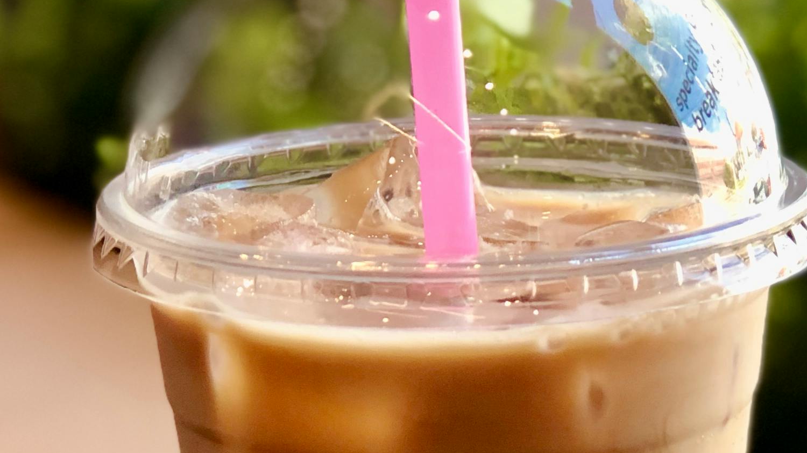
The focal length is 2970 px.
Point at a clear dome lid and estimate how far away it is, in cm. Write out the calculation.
Pixel: (546, 122)
Edge pixels: (133, 134), (774, 122)
Apparent span = sqrt((774 - 133)^2 + (134 - 122)^2) = 641 px
Actual span ≈ 9.2 cm
Distance from the camera = focal length * actual span / apparent span = 2970 * 9.2 / 641 = 42.6 cm
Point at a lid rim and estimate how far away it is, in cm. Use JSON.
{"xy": [466, 269], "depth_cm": 38.7}
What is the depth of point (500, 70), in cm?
42.2
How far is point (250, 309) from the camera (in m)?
0.395
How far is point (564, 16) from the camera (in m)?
0.425
